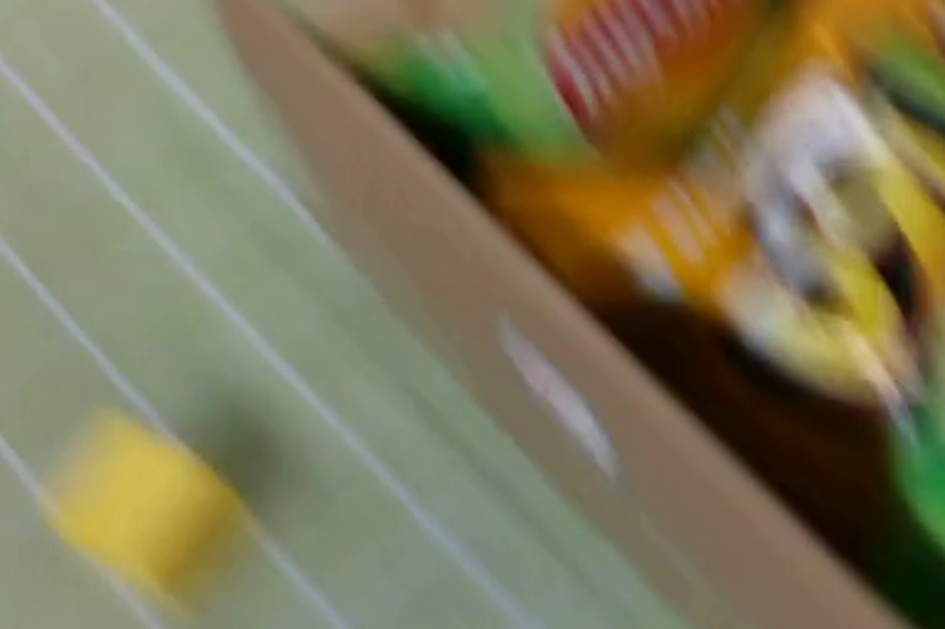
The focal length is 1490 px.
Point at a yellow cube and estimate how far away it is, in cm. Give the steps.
Location: (139, 504)
Edges: (99, 564), (185, 447)
Span in pixels = sqrt((185 - 99)^2 + (564 - 447)^2) = 145 px
Physical span ≈ 4.0 cm
Distance = focal length * physical span / span in pixels = 1490 * 4.0 / 145 = 41.1 cm
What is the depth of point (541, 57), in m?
0.333
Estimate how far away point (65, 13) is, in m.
0.525
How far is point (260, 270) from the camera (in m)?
0.480
